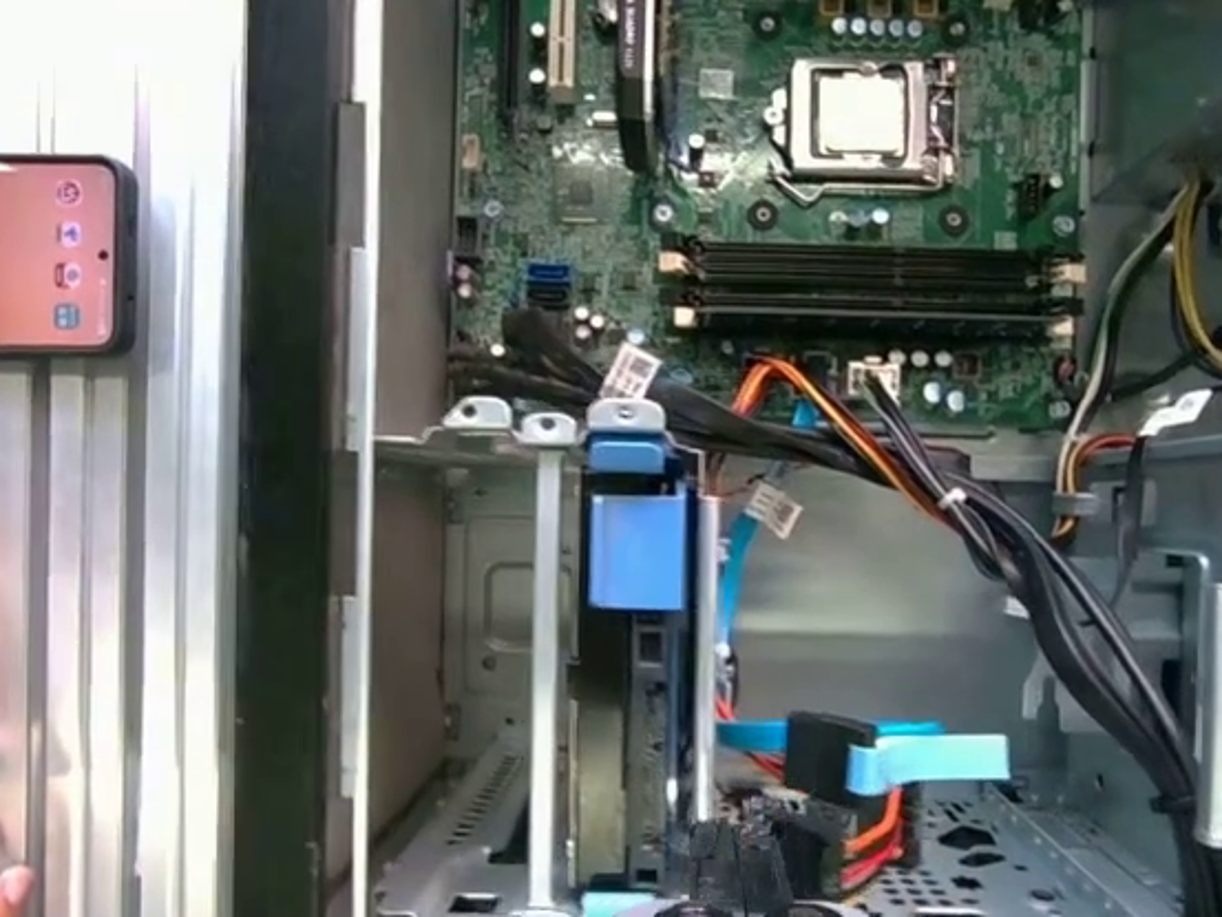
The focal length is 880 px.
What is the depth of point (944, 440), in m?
0.352
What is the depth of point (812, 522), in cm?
36.0
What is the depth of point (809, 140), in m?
0.336
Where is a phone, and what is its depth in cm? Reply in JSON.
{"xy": [51, 255], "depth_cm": 34.3}
